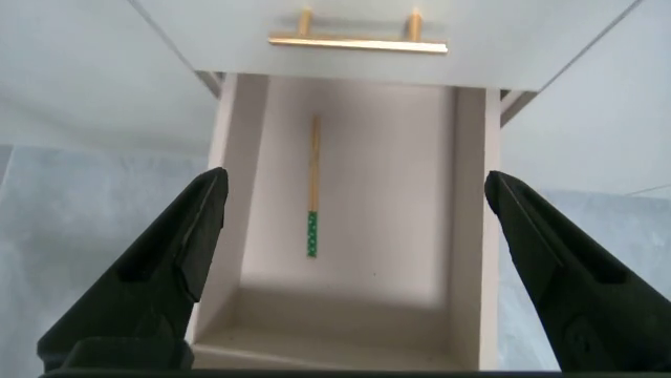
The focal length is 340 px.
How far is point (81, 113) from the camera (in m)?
0.56
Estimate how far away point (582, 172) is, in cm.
68.1
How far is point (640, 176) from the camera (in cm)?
67.0
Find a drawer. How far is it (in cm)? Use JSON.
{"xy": [516, 38], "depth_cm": 30.1}
